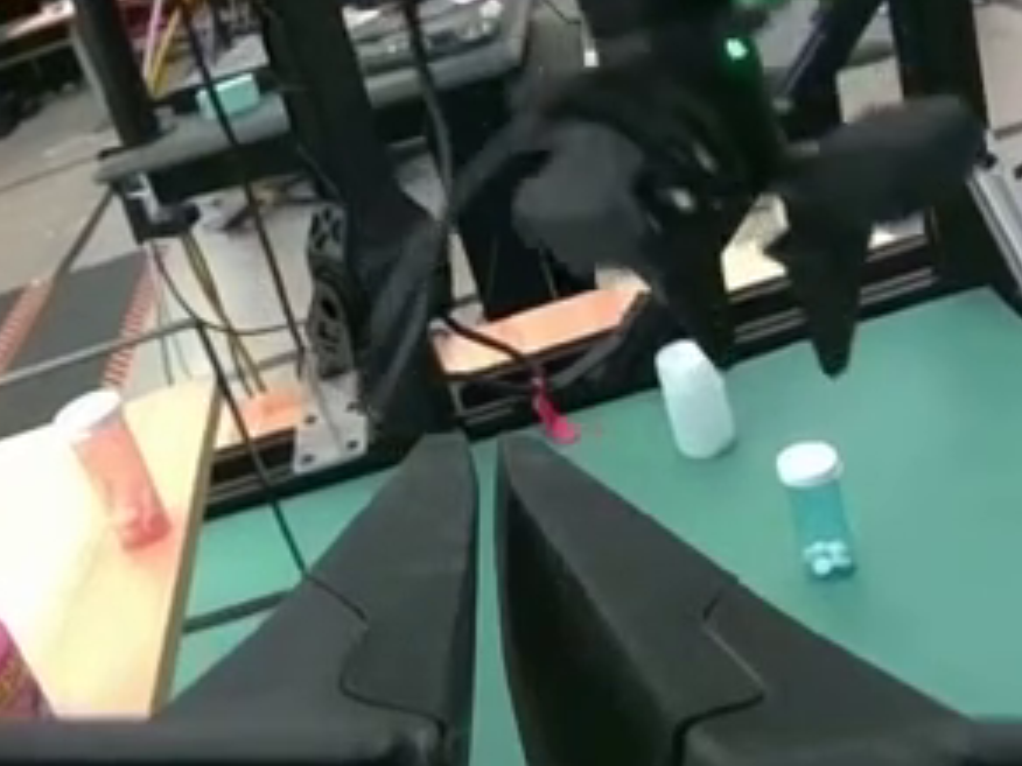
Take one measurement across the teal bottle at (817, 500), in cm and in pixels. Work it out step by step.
Physical size ≈ 6.6 cm
Edges: (802, 440), (836, 576)
Size in the image = √((836 - 802)² + (576 - 440)²) = 140 px
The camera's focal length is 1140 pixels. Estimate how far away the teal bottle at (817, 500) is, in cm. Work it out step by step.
Depth = focal length · physical size / size in the image = 1140 · 6.6 / 140 = 53.7 cm
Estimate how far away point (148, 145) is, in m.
1.191
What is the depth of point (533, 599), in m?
0.085
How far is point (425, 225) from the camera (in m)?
0.696
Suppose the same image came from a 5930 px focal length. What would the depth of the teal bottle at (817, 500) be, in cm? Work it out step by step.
Depth = focal length · physical size / size in the image = 5930 · 6.6 / 140 = 279.6 cm
